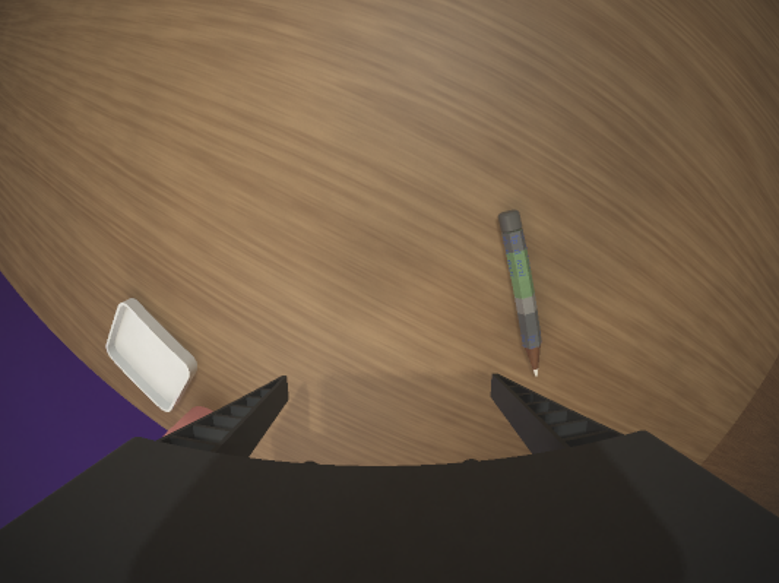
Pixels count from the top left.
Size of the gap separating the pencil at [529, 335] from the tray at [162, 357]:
7.7 in
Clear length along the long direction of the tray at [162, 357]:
2.6 in
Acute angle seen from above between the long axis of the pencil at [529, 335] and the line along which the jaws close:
74 degrees
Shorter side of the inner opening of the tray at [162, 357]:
2.2 in
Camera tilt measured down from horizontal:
71 degrees
